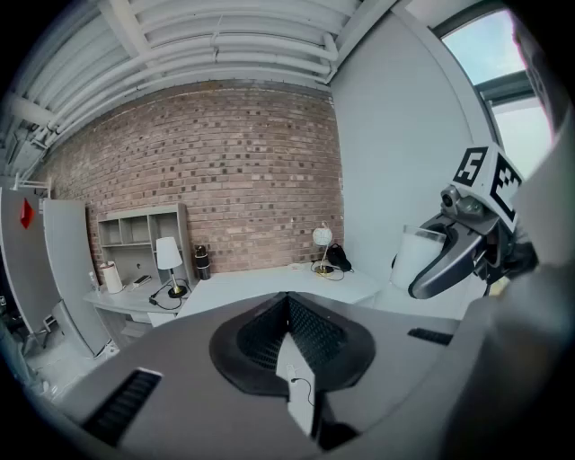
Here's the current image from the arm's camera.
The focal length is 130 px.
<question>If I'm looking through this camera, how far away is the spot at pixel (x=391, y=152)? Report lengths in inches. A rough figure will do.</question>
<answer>It's 27 inches away.</answer>
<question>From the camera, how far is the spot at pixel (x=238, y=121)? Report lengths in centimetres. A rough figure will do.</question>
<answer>Its depth is about 91 centimetres.</answer>
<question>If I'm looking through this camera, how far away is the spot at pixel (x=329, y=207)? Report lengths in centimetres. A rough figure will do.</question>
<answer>Its depth is about 121 centimetres.</answer>
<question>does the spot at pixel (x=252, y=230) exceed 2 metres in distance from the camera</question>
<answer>nope</answer>
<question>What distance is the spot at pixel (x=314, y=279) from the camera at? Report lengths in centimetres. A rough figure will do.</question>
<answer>Close to 91 centimetres.</answer>
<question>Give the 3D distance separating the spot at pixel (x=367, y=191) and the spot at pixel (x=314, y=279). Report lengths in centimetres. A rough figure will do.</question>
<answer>78 centimetres</answer>
